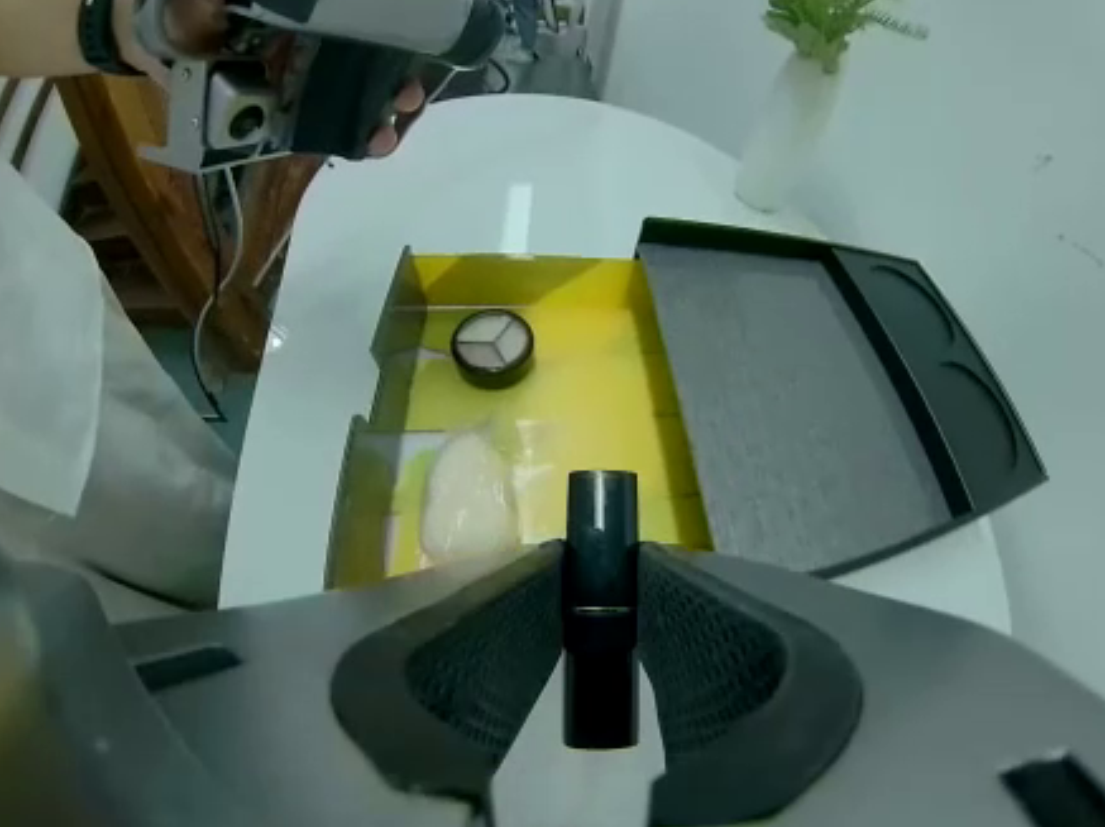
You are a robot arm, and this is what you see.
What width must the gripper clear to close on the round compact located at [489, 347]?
1.9 inches.
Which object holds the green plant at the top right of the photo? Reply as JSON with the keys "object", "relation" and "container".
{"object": "green plant", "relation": "in", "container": "white vase"}
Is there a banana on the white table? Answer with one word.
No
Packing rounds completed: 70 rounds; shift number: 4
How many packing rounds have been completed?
70 rounds
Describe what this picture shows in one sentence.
A gripper holds a dark cylindrical tube above a white table with an open yellow-lined box, while a person's hand holds another device nearby.
